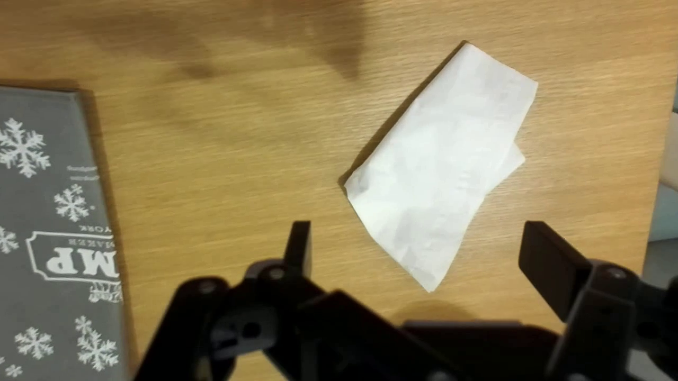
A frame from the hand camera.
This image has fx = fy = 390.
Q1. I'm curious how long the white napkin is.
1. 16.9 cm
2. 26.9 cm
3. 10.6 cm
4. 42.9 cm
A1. 1

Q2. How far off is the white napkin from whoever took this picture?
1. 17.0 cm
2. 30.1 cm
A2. 2

